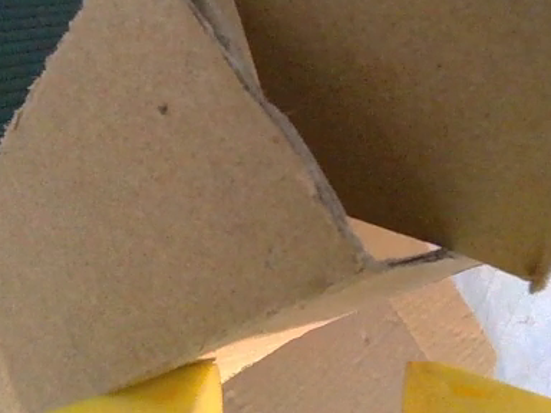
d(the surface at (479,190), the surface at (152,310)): 4.8 centimetres.
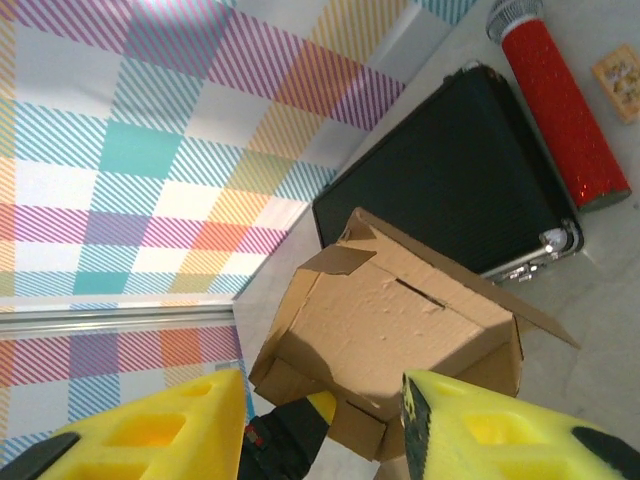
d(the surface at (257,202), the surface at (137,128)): 23.6 centimetres.
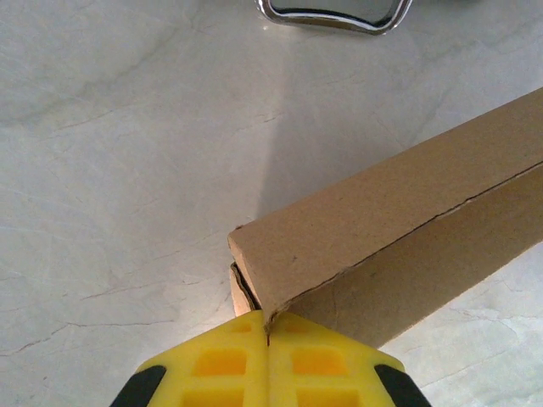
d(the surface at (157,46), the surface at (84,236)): 11.8 centimetres.
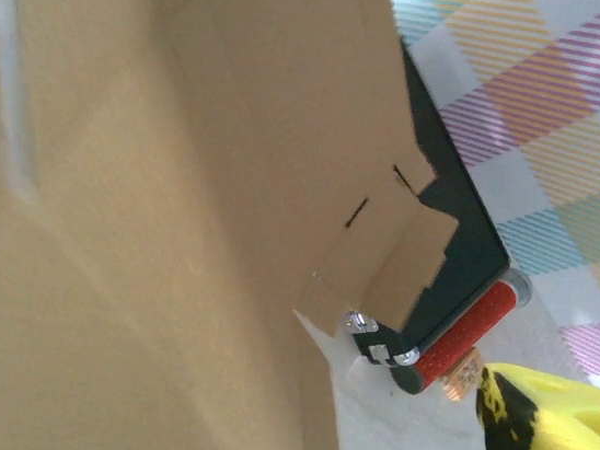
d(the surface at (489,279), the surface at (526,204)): 16.4 centimetres.
